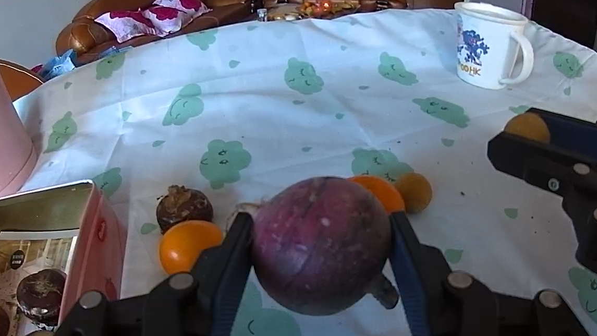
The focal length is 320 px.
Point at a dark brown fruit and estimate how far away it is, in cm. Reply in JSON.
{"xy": [184, 210], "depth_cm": 18.4}
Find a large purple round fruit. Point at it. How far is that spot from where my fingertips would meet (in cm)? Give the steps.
Where the fingertips would meet: at (319, 221), depth ≈ 13.1 cm
Large purple round fruit: at (322, 246), depth ≈ 8.8 cm
Ahead = object depth - fingertip depth = 8.8 - 13.1 = -4.3 cm
Right of the fingertips ≈ 0.1 cm
Down from the fingertips ≈ -0.4 cm
Straight-line distance = √(ahead² + right² + down²) = √((-4.3)² + 0.1² + (-0.4)²) = 4.3 cm
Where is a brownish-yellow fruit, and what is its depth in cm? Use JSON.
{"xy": [414, 192], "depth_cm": 19.6}
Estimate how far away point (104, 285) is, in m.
0.136
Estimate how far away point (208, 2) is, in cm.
307.4
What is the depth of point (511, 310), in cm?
6.5
